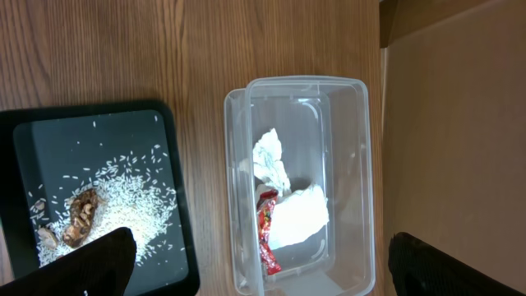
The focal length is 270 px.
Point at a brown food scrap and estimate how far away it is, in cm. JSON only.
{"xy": [85, 204], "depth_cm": 32.0}
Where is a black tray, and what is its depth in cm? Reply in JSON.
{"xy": [46, 139], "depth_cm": 31.6}
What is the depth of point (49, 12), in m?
0.317
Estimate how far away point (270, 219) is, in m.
0.386
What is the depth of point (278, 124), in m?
0.441
